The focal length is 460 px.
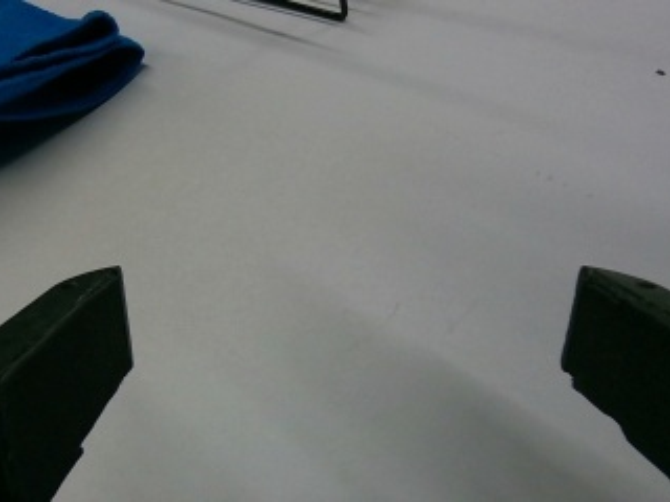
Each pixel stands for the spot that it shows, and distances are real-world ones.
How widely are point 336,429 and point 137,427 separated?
6.5 cm

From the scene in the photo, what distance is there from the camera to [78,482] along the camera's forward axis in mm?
135

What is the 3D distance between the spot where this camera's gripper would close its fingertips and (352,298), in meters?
0.049

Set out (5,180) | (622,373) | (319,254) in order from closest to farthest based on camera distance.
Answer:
(622,373) → (319,254) → (5,180)

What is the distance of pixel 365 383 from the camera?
0.466 ft

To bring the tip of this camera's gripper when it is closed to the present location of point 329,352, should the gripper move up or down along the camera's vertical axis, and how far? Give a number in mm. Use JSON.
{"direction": "down", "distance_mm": 27}

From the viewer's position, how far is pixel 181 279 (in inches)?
6.90

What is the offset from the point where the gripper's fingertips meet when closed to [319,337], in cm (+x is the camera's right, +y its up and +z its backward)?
(-0.6, -2.3, -4.1)

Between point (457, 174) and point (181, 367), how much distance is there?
0.129 m

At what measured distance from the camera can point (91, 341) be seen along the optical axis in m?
0.074

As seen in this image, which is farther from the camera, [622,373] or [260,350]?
[260,350]

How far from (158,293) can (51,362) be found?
11.2 centimetres

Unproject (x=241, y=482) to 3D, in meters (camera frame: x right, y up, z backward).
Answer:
(-0.027, -0.067, -0.129)

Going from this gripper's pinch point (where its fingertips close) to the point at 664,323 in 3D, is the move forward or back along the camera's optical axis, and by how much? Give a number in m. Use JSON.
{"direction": "back", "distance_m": 0.040}

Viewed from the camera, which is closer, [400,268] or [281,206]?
[400,268]

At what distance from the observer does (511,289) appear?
15.5cm

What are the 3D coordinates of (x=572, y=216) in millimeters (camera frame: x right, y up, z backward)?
(84, 12, -168)

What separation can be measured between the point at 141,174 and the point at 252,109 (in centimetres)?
6.5

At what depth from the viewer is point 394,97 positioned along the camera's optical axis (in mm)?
222

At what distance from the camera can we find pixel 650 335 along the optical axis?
7.6 cm

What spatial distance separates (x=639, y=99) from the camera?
19.8 cm

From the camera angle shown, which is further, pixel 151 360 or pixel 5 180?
pixel 5 180

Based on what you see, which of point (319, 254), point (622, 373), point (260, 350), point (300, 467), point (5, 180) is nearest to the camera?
point (622, 373)

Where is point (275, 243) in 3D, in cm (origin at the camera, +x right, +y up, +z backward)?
(-2.4, 0.3, -18.0)

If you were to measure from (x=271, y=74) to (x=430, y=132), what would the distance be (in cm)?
10.1

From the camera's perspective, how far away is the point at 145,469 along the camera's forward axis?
0.135 m

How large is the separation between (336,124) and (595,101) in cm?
11.2
